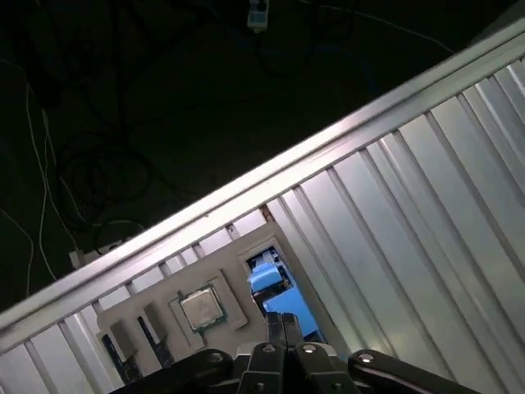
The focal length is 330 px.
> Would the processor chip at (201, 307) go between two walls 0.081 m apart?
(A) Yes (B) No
(A) Yes
